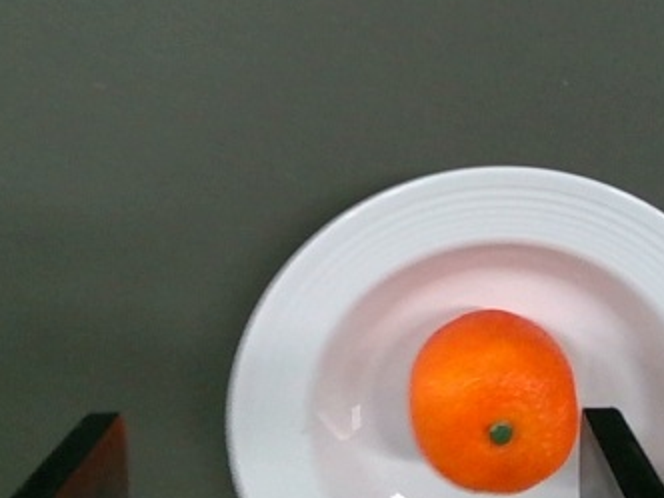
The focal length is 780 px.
Determine whether the gripper is lined up with the orange at (495, 401) to a tolerance of 3cm.
no
